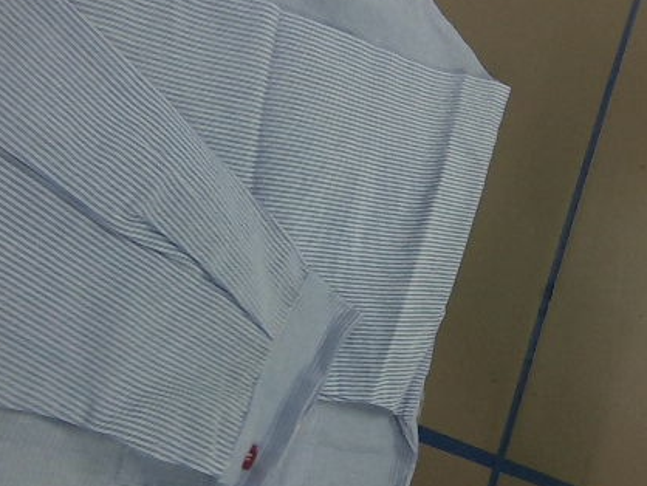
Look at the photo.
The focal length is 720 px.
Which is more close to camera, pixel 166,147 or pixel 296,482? Pixel 166,147
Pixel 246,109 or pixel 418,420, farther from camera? Pixel 418,420
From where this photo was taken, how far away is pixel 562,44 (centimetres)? 53.1 cm
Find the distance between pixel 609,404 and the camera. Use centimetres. 62.4 cm
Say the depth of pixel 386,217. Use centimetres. 41.6 cm
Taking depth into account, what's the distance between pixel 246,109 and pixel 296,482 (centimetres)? 19.8 cm
